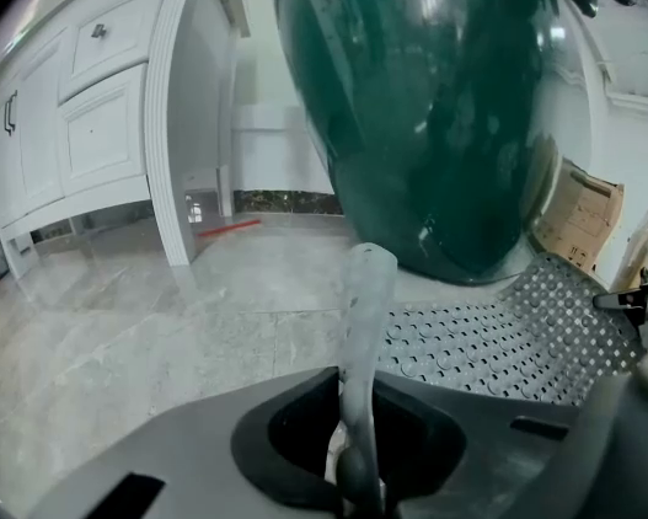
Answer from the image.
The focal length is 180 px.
Query: Between the spot at pixel (284,199) and the spot at pixel (214,297), what's the distance (millimetres)?
Result: 578 millimeters
Query: I'd like the distance from the camera to the spot at pixel (513,299). I need it in millimetres.
Result: 319 millimeters
Query: What's the depth of the spot at pixel (284,199) in this frame (millimetres)?
Result: 776 millimeters
Query: How far is the spot at pixel (240,175) away from the spot at pixel (212,161) (millimetres)?
Result: 153 millimeters
Query: 300 millimeters — is the spot at pixel (240,175) closer than that to the camera? Reply YES or NO.
Result: NO
Query: Out of the spot at pixel (214,297) and the spot at pixel (253,332), which is closer in?
Result: the spot at pixel (253,332)
